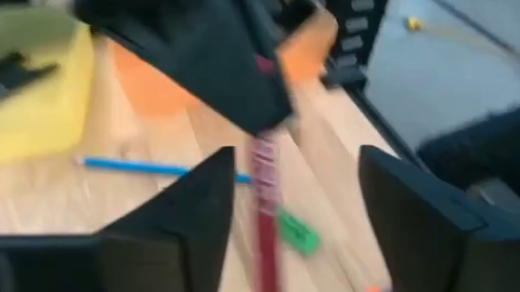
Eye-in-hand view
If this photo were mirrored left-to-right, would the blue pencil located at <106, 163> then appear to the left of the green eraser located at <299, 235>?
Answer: No
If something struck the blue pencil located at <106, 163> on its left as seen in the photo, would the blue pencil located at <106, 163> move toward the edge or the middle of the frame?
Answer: The middle
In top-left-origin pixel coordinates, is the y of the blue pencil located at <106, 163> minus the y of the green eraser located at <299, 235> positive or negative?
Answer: Negative
